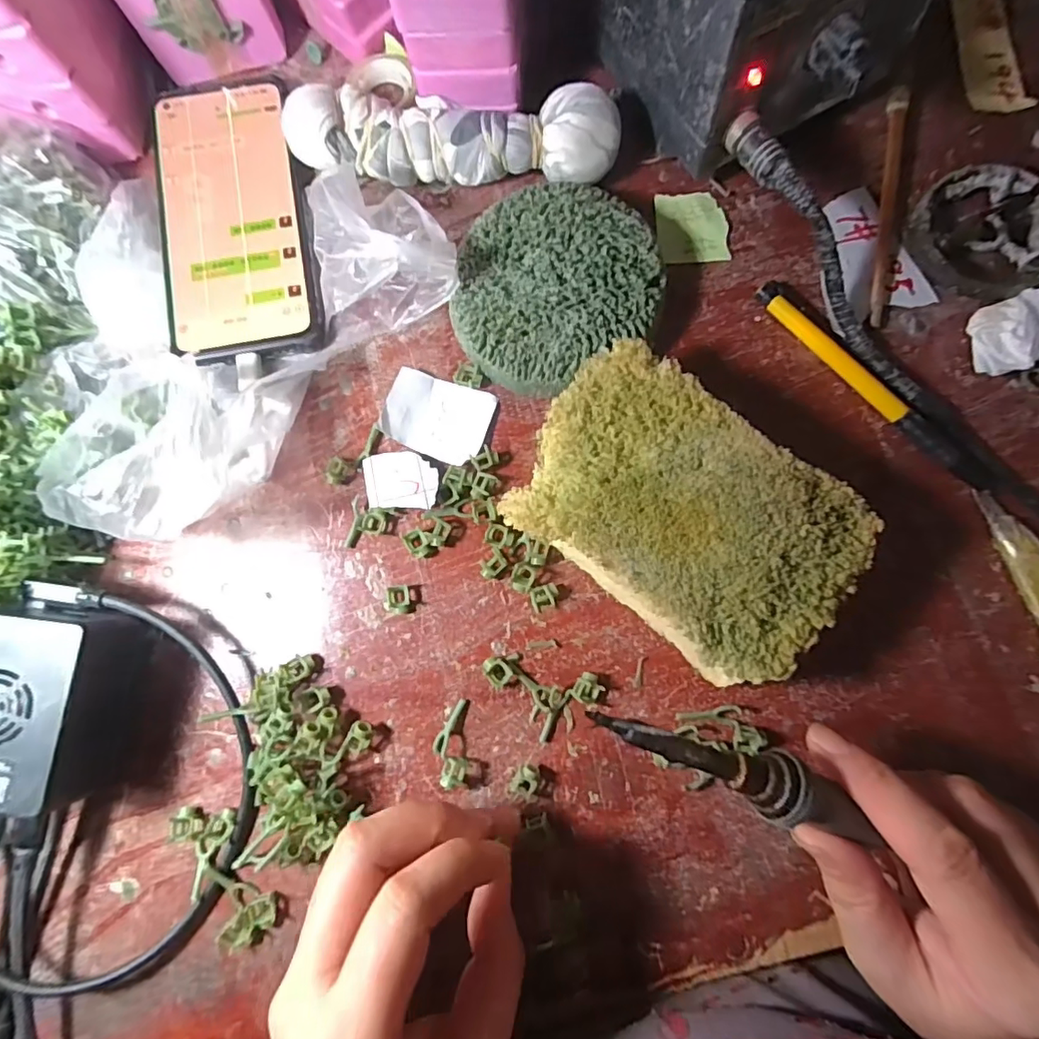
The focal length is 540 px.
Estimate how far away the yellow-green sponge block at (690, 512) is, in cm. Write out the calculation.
Opposite edges: (544, 416), (834, 623)
Physical size parallel to the image plane: about 15.6 cm
Size in pixels = sqrt((834 - 544)^2 + (623 - 416)^2) = 356 px
Distance from the camera = focal length * physical size / size in pixels = 540 * 15.6 / 356 = 23.7 cm
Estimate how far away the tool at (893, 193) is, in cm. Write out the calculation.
Opposite edges: (899, 85), (879, 327)
Physical size parallel to the image plane: about 12.1 cm
Size in pixels = sqrt((899 - 879)^2 + (327 - 85)^2) = 243 px
Distance from the camera = focal length * physical size / size in pixels = 540 * 12.1 / 243 = 26.9 cm
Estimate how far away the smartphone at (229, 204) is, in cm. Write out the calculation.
Opposite edges: (218, 88), (254, 366)
Physical size parallel to the image plane: about 15.0 cm
Size in pixels = sqrt((254 - 218)^2 + (366 - 88)^2) = 280 px
Distance from the camera = focal length * physical size / size in pixels = 540 * 15.0 / 280 = 28.9 cm
